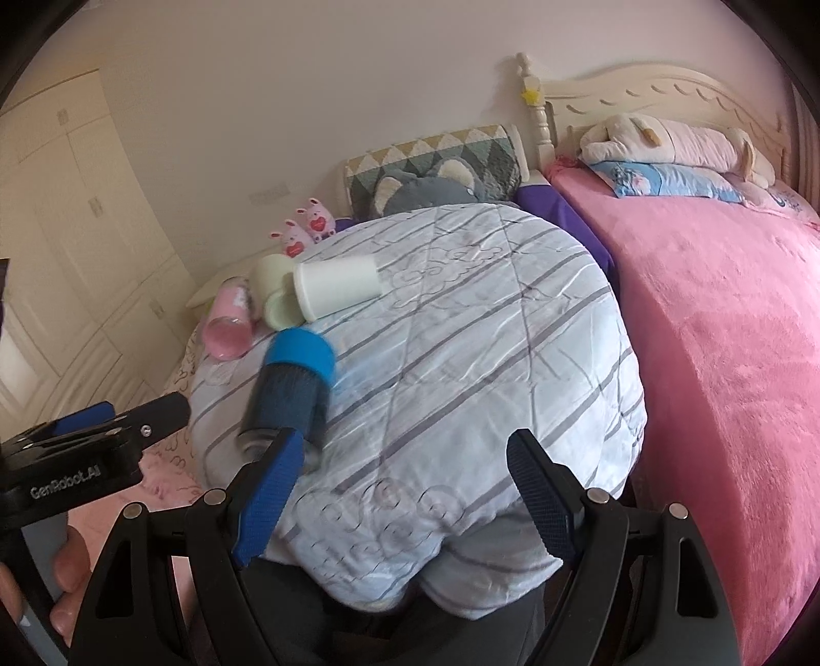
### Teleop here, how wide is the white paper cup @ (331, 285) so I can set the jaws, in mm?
60 mm.

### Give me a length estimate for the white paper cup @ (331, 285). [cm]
9.5 cm.

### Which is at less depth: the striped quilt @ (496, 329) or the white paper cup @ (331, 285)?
The striped quilt.

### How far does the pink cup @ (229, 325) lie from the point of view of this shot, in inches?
13.9 in.

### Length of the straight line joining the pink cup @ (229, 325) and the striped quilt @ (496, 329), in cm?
31.1 cm.

